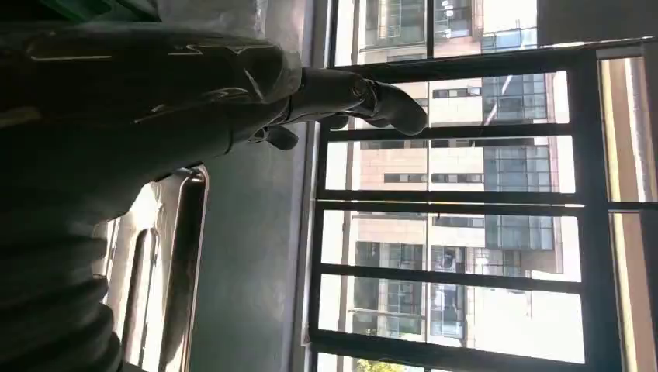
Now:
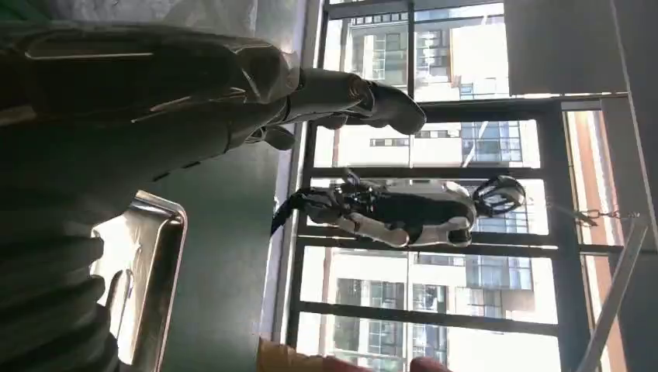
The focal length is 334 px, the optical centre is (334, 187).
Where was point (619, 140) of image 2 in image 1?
out of view
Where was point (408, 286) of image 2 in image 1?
[427, 248]
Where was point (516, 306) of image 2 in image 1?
[536, 266]
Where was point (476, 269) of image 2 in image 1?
[496, 230]
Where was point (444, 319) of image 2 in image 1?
[462, 279]
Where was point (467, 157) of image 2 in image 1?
[488, 116]
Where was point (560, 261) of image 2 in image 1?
[586, 220]
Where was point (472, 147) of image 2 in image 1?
[493, 105]
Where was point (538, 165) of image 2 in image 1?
[566, 120]
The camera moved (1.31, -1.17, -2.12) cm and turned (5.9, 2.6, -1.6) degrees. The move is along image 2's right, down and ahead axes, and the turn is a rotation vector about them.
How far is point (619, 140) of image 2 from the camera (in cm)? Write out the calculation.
Same point in image 1: out of view, so can't triangulate
Depth ~ 169.0 cm
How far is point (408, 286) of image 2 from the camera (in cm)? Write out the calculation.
Same point in image 1: (427, 248)
Lens distortion: small
With the camera's turn undone = (427, 248) rotated by (-5.9, -2.6, 1.6) degrees = (411, 286)
Disparity in x = 411 - 408 = 3 px, too small to triangulate
Depth ~ 192.5 cm
